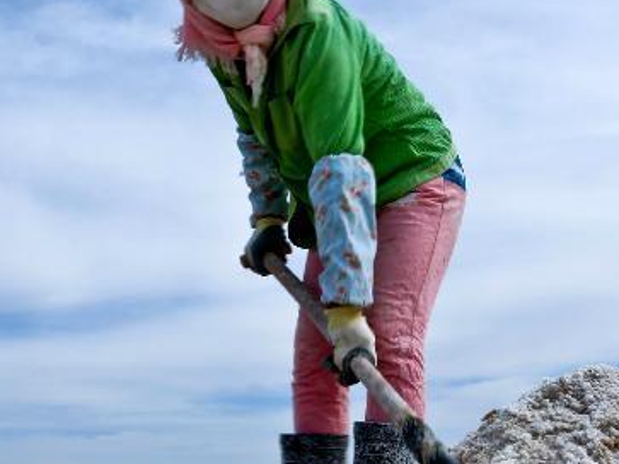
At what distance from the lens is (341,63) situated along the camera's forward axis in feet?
8.74

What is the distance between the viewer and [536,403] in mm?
5336

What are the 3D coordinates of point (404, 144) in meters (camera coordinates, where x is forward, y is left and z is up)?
(2.97, -0.31, 0.28)

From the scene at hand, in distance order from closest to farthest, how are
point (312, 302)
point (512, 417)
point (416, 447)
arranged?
point (416, 447)
point (312, 302)
point (512, 417)

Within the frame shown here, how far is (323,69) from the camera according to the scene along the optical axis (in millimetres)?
2648

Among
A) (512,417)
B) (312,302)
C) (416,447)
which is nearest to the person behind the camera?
(416,447)

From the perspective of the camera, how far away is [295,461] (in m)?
2.91

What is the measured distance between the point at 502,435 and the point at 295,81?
10.0ft

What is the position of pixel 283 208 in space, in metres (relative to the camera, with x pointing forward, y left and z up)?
(3.37, 0.09, 0.08)

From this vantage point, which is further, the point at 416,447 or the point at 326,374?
the point at 326,374

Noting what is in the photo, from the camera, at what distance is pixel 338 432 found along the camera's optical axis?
2.96 meters

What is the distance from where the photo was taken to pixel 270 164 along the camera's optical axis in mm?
3347

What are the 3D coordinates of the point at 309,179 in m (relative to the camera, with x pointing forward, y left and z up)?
(2.74, 0.00, 0.15)

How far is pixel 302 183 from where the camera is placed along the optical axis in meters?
3.03

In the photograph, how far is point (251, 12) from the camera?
2.73 m

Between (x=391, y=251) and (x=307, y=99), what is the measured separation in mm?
538

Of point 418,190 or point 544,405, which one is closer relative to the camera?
point 418,190

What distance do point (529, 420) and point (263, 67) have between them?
315cm

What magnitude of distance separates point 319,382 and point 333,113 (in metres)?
0.91

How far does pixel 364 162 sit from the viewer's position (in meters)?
2.62

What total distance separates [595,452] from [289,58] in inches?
122

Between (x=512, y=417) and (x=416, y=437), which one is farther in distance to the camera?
(x=512, y=417)

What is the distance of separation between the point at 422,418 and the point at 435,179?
0.83 m
